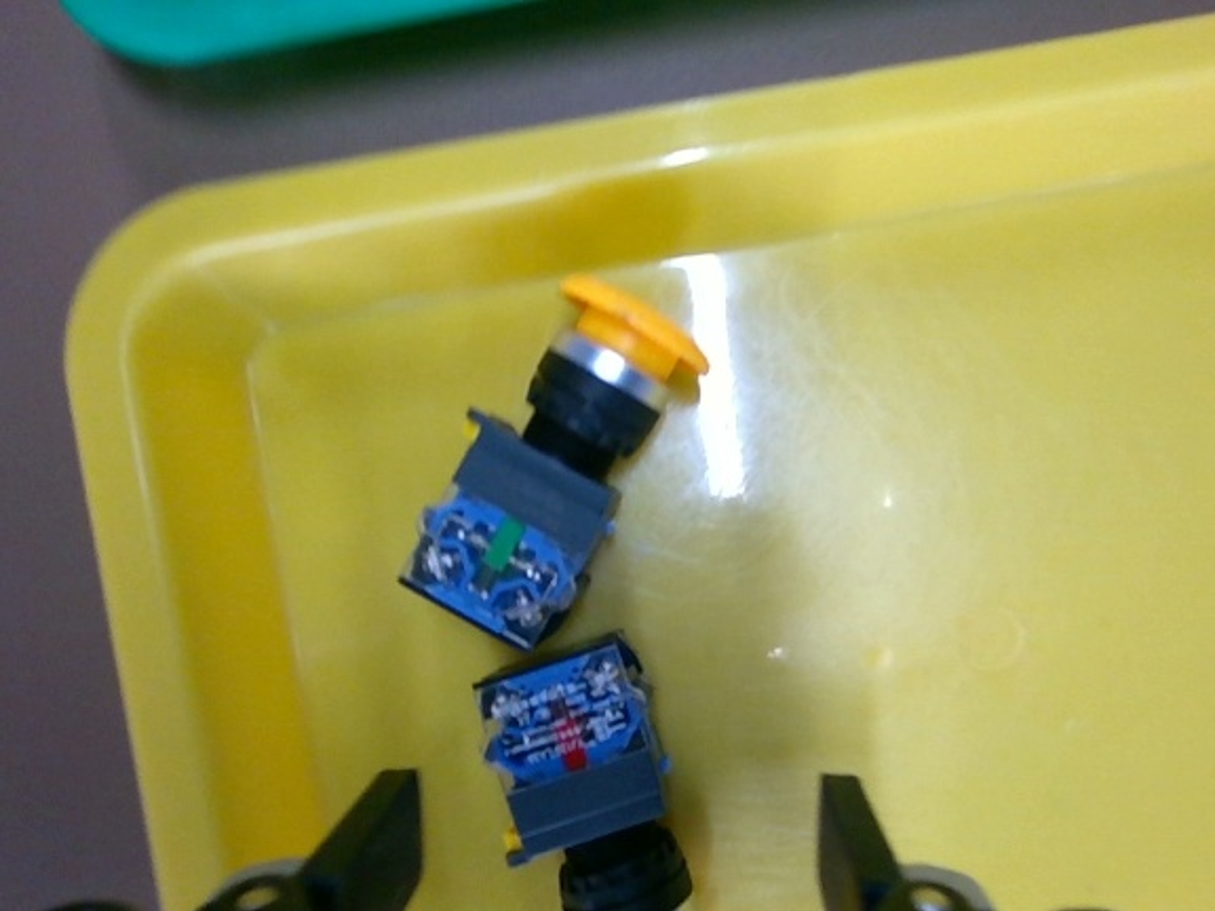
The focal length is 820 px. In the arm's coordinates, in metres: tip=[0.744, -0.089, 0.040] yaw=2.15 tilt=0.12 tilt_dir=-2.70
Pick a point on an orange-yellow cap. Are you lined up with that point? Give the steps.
Orange-yellow cap: at (616, 321)
Going straight down, the gripper lands at: (628, 785)
Gap right in the image ≈ -0.001 m
Gap up in the image ≈ 0.100 m
Image right, in the arm's axes = (cos(yaw), sin(yaw)) = (cos(2.15), sin(2.15)) = (-0.547, 0.837)
Image up, in the arm's axes = (-sin(yaw), cos(yaw)) = (-0.837, -0.547)
Move = gap right × image right + gap up × image up = -0.001 × (-0.547, 0.837) + 0.100 × (-0.837, -0.547) = (-0.083, -0.056) m
Target = tip + move = (0.744, -0.089) + (-0.083, -0.056) = (0.661, -0.145) m
Length of the move = √((-0.083)² + (-0.056)²) = 0.100 m
Lined up (within 0.02 m)? 0.100 ≥ 0.02, so no
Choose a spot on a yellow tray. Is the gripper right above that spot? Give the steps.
Yellow tray: at (986, 536)
Going straight down, the gripper lands at: (628, 785)
Gap right in the image ≈ 0.089 m
Gap up in the image ≈ 0.052 m
Image right, in the arm's axes = (cos(yaw), sin(yaw)) = (cos(2.15), sin(2.15)) = (-0.547, 0.837)
Image up, in the arm's axes = (-sin(yaw), cos(yaw)) = (-0.837, -0.547)
Move = gap right × image right + gap up × image up = 0.089 × (-0.547, 0.837) + 0.052 × (-0.837, -0.547) = (-0.092, 0.046) m
Target = tip + move = (0.744, -0.089) + (-0.092, 0.046) = (0.652, -0.043) m
Length of the move = √((-0.092)² + 0.046²) = 0.103 m
Lined up (within 0.02 m)? 0.103 ≥ 0.02, so no
